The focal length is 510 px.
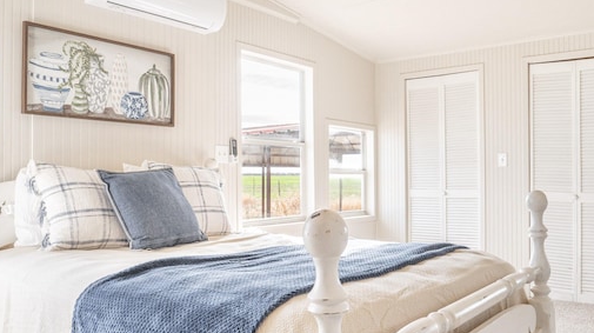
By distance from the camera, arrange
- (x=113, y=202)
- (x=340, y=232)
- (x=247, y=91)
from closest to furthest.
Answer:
(x=340, y=232)
(x=113, y=202)
(x=247, y=91)

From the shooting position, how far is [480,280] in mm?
1743

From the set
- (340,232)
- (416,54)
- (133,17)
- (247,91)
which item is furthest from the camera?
(416,54)

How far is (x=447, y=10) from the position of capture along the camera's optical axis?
147 inches

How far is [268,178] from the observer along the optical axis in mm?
3873

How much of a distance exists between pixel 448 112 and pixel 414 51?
63 cm

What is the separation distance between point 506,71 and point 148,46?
285cm

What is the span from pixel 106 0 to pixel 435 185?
3121 mm

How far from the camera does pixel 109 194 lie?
229cm

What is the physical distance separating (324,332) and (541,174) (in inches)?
145

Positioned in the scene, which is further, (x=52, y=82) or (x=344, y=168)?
(x=344, y=168)

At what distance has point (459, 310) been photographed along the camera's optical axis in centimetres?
135

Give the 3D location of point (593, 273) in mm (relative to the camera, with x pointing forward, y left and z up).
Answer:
(3810, -2266, -818)

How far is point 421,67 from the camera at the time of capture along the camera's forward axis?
15.3 feet

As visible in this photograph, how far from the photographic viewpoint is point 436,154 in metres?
4.58

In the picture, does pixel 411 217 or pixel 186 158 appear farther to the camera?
pixel 411 217

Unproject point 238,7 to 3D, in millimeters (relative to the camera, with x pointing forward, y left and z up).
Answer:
(3571, 402, 1092)

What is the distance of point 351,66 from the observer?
465 cm

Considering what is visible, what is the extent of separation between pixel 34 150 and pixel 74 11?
0.76 meters

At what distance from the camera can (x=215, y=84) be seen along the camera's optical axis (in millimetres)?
3418

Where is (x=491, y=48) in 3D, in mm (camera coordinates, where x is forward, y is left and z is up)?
(4297, -1650, 1000)

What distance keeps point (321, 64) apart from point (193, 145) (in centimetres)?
152

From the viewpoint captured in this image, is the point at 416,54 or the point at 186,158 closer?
the point at 186,158
